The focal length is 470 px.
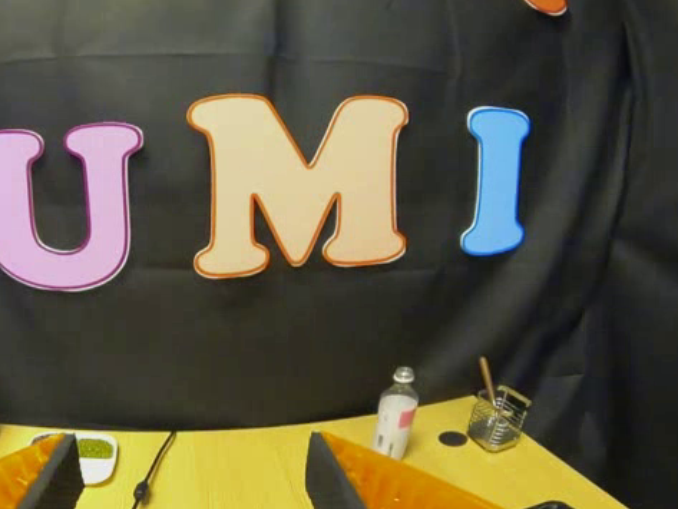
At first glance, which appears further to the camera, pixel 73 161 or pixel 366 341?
pixel 366 341

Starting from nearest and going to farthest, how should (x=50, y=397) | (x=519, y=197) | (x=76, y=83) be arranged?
(x=76, y=83)
(x=50, y=397)
(x=519, y=197)

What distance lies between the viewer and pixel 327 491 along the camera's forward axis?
125mm

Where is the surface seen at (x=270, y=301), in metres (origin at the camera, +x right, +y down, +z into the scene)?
(-0.107, 0.085, 0.719)

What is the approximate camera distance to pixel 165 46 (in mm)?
597

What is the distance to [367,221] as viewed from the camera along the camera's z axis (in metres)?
0.723

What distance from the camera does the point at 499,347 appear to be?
86.5 centimetres

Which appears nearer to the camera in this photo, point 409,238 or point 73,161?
point 73,161

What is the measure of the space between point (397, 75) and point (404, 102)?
53 mm

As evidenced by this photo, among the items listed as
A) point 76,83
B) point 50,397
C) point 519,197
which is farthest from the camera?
point 519,197

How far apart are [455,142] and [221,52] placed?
41.5cm

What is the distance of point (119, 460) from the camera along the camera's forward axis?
0.607m

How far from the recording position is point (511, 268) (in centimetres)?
84.1

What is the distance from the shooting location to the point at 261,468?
0.649 metres

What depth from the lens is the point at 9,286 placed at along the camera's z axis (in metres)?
0.600

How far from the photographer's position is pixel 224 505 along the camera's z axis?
54.6 cm

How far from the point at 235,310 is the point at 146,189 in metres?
0.256

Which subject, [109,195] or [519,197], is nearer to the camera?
[109,195]

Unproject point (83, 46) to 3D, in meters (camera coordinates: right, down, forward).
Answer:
(-0.373, -0.374, 0.562)

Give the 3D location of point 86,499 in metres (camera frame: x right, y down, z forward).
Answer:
(-0.321, 0.407, 0.491)

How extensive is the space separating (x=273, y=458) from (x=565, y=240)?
699mm

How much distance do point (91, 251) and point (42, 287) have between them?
0.112 meters

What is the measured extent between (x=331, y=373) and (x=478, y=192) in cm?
43.2
